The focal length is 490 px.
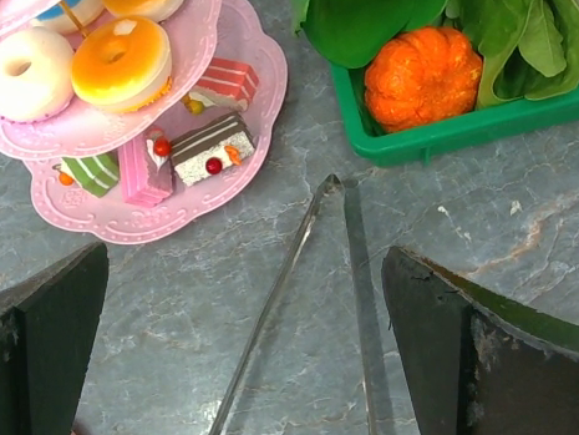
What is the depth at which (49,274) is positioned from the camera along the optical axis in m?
0.11

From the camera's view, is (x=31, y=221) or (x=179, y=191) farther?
(x=31, y=221)

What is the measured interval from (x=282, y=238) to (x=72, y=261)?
0.26 m

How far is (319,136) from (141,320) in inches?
8.12

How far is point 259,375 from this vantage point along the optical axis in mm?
350

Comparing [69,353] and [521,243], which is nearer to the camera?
[69,353]

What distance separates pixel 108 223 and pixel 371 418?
0.822ft

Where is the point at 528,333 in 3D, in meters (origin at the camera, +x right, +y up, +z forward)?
(0.040, -0.019, 0.085)

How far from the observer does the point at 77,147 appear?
1.014 feet

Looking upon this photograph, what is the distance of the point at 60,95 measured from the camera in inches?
12.23

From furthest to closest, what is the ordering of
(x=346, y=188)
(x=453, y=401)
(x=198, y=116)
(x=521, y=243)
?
(x=198, y=116), (x=346, y=188), (x=521, y=243), (x=453, y=401)

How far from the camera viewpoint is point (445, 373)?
4.28 inches

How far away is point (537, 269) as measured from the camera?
337 mm

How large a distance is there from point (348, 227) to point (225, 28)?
0.719 ft

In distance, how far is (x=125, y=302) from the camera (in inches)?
15.35

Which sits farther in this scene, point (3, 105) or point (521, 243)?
point (521, 243)

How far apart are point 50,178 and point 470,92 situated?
35.4 centimetres

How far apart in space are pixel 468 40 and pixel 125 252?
0.30 metres

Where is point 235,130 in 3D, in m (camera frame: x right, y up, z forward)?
(-0.042, 0.068, 0.379)

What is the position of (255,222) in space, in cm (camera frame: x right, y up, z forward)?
(-2.7, -0.4, 38.9)

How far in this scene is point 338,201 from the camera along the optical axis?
1.248ft

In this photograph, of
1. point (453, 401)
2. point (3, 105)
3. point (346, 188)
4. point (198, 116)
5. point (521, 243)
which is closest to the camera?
point (453, 401)

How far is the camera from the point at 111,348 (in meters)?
0.38
